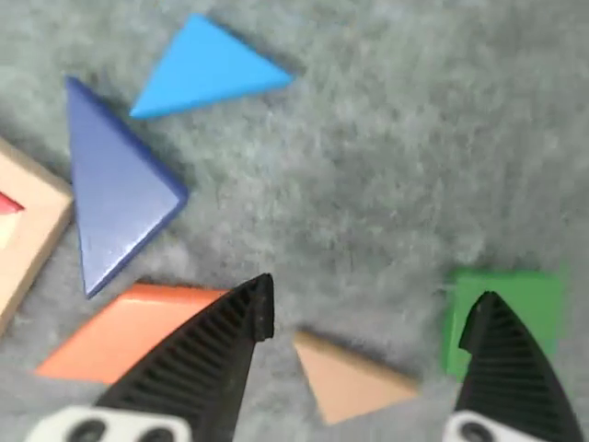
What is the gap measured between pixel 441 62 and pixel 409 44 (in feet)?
0.037

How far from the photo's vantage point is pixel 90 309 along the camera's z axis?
142 millimetres

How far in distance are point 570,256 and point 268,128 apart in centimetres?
11.0

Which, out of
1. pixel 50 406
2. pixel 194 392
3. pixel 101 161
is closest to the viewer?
pixel 194 392

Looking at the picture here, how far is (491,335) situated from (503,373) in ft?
0.041

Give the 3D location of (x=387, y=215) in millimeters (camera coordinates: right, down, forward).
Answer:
(28, -2, 137)

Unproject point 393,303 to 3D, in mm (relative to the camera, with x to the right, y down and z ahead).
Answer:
(31, 28, 142)

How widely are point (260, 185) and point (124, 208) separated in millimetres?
42

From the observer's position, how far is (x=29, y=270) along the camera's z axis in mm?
131

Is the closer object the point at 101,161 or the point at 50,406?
the point at 101,161

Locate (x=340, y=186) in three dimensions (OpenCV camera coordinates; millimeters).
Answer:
(12, -11, 134)

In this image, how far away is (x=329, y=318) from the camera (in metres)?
0.143

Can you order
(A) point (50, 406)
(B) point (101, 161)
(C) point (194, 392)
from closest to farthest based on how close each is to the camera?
(C) point (194, 392), (B) point (101, 161), (A) point (50, 406)

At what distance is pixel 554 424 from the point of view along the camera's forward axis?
0.246 ft

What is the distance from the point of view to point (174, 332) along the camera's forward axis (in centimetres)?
9.7

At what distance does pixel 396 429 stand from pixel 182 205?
11.0cm

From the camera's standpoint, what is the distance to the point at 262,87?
119 mm

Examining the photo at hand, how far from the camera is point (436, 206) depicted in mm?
136

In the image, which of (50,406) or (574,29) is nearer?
(574,29)

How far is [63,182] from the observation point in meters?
0.130

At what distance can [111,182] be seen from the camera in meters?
0.125

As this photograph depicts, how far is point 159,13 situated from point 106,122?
3.6cm

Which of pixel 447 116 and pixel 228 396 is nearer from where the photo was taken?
pixel 228 396
